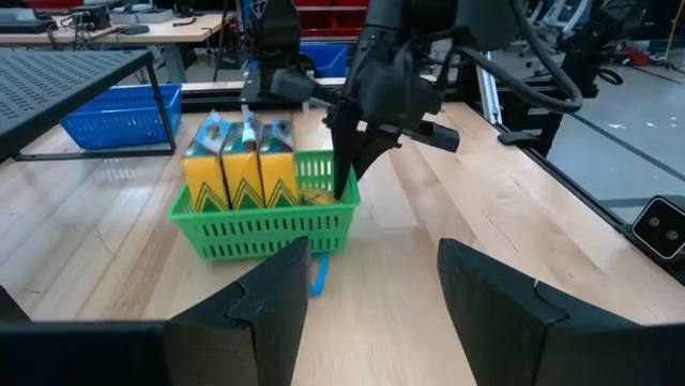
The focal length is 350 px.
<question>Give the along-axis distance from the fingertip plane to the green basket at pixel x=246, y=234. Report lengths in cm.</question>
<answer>16.2 cm</answer>
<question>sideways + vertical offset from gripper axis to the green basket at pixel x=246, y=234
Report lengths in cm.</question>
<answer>Left by 9.2 cm and down by 7.2 cm</answer>
